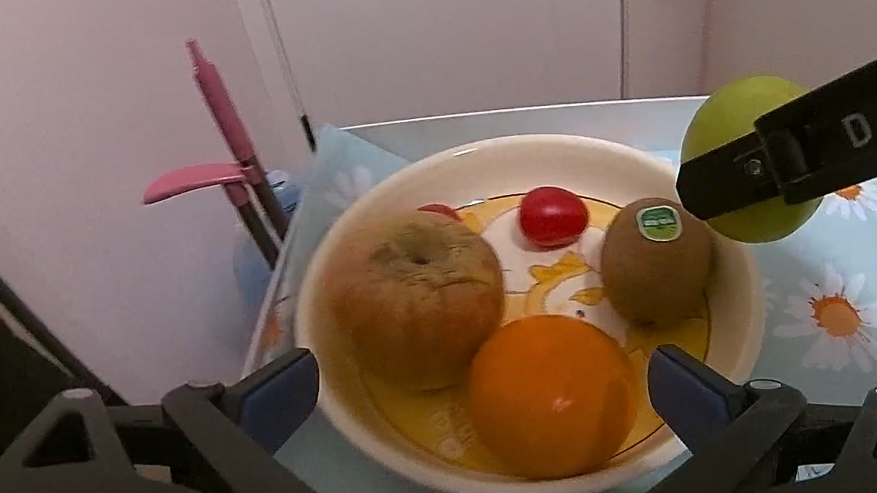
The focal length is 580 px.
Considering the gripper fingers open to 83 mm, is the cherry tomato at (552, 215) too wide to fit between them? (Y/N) N
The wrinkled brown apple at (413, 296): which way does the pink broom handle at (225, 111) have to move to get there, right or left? right
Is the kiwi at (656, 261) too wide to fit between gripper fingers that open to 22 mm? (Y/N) Y
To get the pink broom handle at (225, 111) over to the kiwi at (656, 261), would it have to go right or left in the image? right
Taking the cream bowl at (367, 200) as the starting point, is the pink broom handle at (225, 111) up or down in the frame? up
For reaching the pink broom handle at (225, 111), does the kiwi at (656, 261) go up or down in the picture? up
